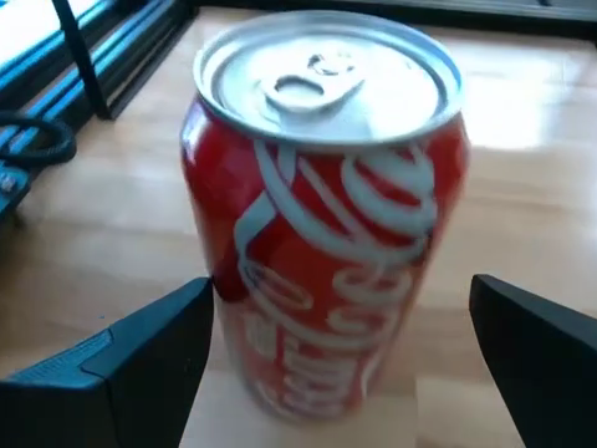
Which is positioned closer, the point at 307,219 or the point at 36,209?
the point at 307,219

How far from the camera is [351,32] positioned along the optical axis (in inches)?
3.52

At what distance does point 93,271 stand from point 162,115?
0.135 metres

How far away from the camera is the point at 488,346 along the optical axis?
0.312 ft

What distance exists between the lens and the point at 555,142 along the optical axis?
10.80 inches

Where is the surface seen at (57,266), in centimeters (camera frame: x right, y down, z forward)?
(-11.7, 2.1, 19.6)

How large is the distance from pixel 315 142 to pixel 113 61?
293mm

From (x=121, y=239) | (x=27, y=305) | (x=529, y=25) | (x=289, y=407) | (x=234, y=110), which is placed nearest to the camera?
(x=234, y=110)

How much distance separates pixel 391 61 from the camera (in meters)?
0.083

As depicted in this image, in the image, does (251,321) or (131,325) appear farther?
(251,321)

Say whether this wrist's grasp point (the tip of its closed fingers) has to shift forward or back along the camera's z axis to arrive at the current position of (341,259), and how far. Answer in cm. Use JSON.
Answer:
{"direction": "back", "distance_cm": 3.3}

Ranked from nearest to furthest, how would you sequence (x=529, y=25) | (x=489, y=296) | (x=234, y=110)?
(x=234, y=110), (x=489, y=296), (x=529, y=25)

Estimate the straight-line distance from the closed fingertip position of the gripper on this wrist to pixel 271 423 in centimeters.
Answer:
7.1

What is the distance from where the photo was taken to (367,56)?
84 millimetres

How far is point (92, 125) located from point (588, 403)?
0.983 ft

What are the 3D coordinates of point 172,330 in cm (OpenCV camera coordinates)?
(-2.5, 2.1, 8.0)

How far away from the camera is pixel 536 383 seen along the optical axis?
3.08 inches

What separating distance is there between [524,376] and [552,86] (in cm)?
32.9

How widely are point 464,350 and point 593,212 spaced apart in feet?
0.430

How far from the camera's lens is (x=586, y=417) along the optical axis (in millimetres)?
66

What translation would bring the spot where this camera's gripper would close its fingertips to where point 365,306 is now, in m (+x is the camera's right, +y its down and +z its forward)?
(0.002, -0.002, -0.021)

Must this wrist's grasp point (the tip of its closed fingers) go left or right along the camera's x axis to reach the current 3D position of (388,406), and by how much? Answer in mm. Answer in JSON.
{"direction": "right", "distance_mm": 23}

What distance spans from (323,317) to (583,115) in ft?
1.032

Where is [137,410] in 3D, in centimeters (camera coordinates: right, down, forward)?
(-2.7, 3.1, 6.8)

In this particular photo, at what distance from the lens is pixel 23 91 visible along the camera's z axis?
28.9 centimetres

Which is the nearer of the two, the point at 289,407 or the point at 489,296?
the point at 489,296

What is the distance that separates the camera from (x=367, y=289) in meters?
0.083
